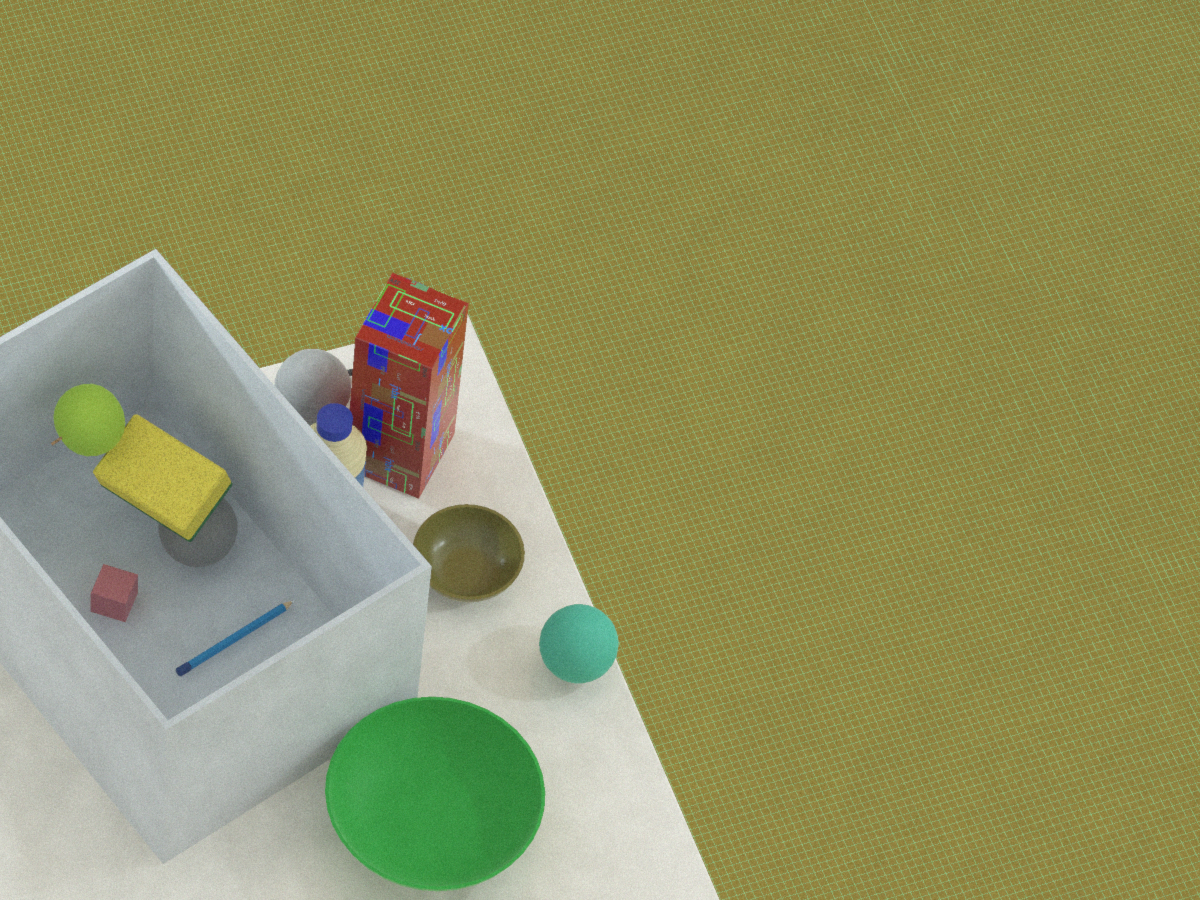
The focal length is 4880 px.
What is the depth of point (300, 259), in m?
5.439
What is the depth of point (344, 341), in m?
5.383
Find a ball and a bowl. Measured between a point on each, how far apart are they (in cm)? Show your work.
Ball: at (578, 643), depth ~ 406.2 cm
Bowl: at (435, 793), depth ~ 403.9 cm
Gap in the image plane ~ 17.1 cm
Depth gap = 406.2 - 403.9 = 2.3 cm
Distance = sqrt(gap in the image plane**2 + depth gap**2) = sqrt(17.1**2 + 2.3**2) = 17.3 cm
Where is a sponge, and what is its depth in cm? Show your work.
Position in the image: (163, 478)
Edge pixels: (115, 447), (213, 510)
Size in pixels = sqrt((213 - 115)**2 + (510 - 447)**2) = 117 px
Physical size ~ 9.9 cm
Depth = focal length * physical size / size in pixels = 4880 * 9.9 / 117 = 412.9 cm
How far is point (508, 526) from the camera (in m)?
4.160
